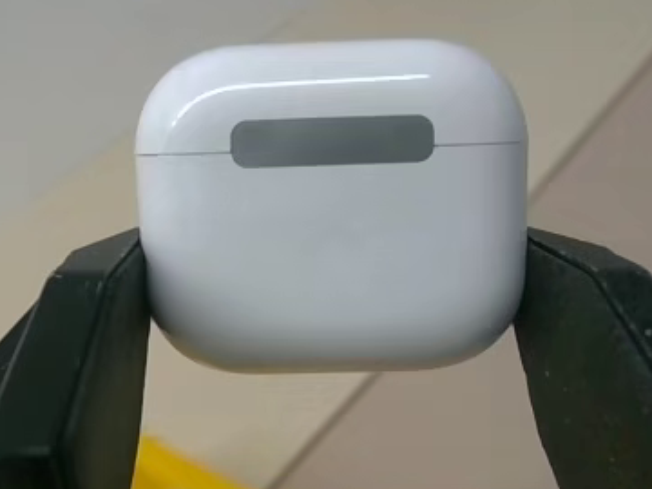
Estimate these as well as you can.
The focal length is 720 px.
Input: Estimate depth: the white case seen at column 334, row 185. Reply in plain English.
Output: Seen from the camera, the white case seen at column 334, row 185 lies at a depth of 9 centimetres.
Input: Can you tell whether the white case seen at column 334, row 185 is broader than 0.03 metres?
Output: yes
